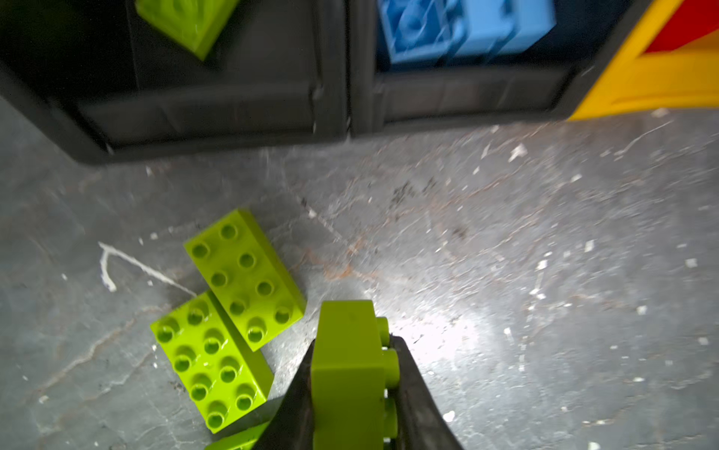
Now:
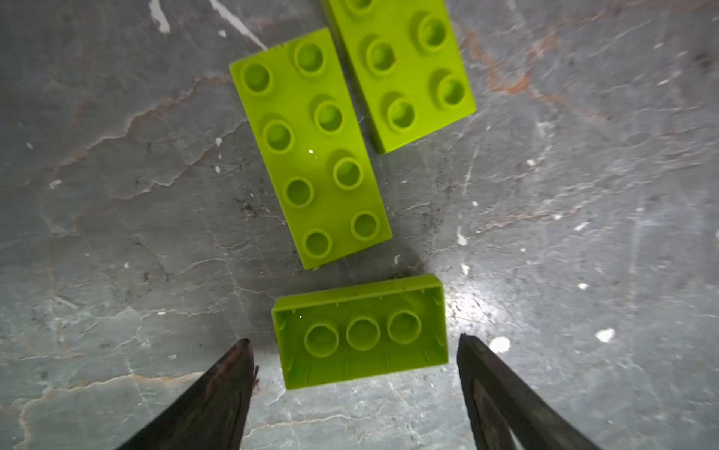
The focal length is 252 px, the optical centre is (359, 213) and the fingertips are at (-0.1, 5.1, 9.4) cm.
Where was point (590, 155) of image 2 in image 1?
[403, 302]
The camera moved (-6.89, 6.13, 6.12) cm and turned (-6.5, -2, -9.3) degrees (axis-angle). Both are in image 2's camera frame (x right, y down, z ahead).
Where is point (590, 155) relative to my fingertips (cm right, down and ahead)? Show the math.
In image 1: (403, 302)
Lens distortion: small
Corrected for the turn = (403, 302) rotated by (6.5, 2, 9.3) degrees = (398, 278)
Shift in x = 398 − 590 = -192 px
Pixels from centre = 398 − 359 = 39 px
Depth = (focal length × move right − pixels from centre × move ahead) ÷ shift = (252 × (-6.89) − 39 × 6.12) ÷ (-192) = (-1736.28 − 238.68) ÷ (-192) = -1974.96 ÷ (-192) = 10.3 cm
Right of the camera ≈ 9.5 cm
Down from the camera ≈ -2.2 cm
Offset = (right, down, depth) − fingertips = (9.5, -2.2, 10.3) − (-0.1, 5.1, 9.4) = (9.6, -7.3, 0.9) cm
Between the fingers? no
